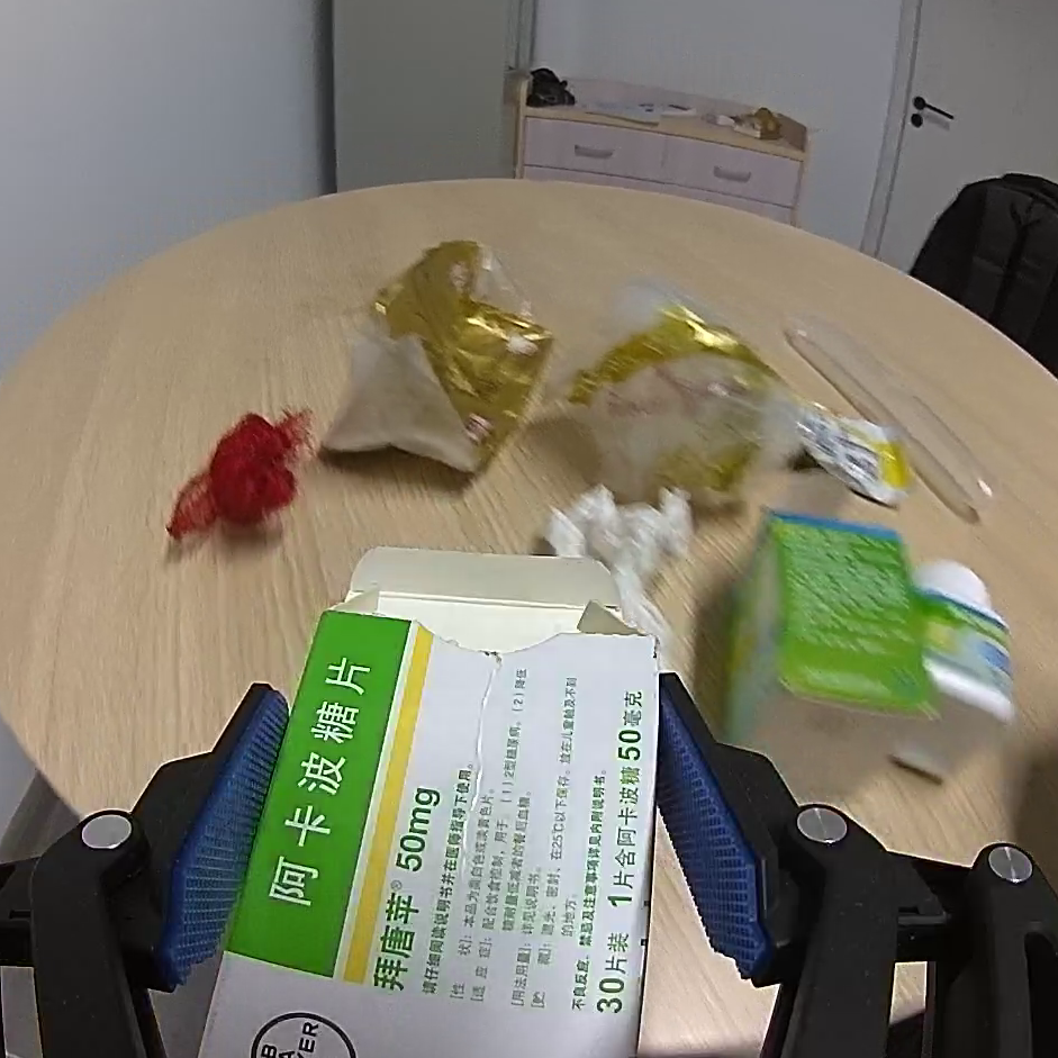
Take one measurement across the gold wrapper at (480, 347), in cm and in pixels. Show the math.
True span ≈ 8.8 cm
Endpoints: (418, 260), (525, 411)
Apparent span = √((525 − 418)² + (411 − 260)²) = 185 px
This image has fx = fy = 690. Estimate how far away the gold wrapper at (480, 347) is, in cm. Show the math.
Distance = focal length × true span ÷ apparent span = 690 × 8.8 ÷ 185 = 32.8 cm
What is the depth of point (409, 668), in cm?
10.9
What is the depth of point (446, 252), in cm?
34.1
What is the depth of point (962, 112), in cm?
156.7
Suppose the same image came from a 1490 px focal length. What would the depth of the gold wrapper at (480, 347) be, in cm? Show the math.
Distance = focal length × true span ÷ apparent span = 1490 × 8.8 ÷ 185 = 70.9 cm
